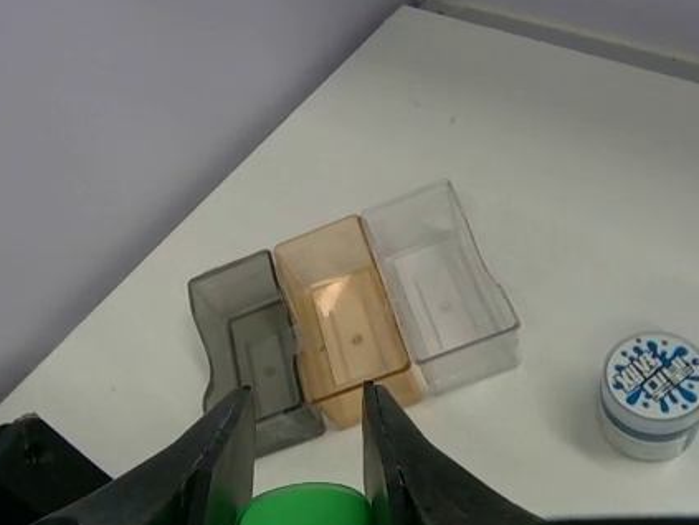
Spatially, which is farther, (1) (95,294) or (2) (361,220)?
(1) (95,294)

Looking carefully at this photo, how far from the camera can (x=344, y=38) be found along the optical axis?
80.7 centimetres

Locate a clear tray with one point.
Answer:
(445, 288)

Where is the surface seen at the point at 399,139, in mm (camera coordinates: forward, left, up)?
(697, -51, 127)

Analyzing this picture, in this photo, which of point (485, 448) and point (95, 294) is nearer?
point (485, 448)

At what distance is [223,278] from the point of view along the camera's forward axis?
57.5cm

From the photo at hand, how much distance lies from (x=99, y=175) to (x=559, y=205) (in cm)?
44.0

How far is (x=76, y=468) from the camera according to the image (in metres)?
0.176

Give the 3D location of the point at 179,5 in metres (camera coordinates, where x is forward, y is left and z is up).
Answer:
(0.636, 0.162, 0.244)

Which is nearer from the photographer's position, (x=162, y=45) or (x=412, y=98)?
(x=162, y=45)

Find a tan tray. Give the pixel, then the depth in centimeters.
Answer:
(342, 321), 57.6 centimeters

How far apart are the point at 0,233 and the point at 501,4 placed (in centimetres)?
60.1

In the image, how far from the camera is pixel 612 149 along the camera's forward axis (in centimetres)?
61.0

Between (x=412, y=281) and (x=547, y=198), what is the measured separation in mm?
144

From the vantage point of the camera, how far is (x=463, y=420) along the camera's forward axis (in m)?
0.494

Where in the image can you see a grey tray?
(247, 349)

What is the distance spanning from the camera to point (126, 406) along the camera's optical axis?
1.937 ft

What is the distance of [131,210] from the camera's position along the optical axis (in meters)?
0.695

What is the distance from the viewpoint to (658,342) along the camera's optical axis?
41.5 centimetres

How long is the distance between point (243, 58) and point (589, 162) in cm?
37.0

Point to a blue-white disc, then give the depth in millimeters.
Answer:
[653,387], 400 millimeters
